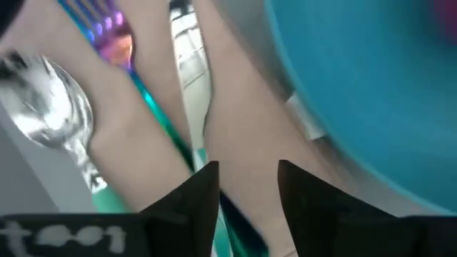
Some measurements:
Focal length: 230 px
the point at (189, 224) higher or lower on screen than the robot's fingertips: Lower.
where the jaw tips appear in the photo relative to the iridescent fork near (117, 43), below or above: Below.
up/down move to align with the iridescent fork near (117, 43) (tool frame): Up 6 centimetres.
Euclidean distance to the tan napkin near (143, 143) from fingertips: 6 centimetres.
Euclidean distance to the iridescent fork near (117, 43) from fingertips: 10 centimetres.
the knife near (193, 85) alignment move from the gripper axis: Left 3 centimetres, up 4 centimetres.
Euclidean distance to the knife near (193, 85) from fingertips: 5 centimetres.
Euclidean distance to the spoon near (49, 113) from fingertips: 11 centimetres.
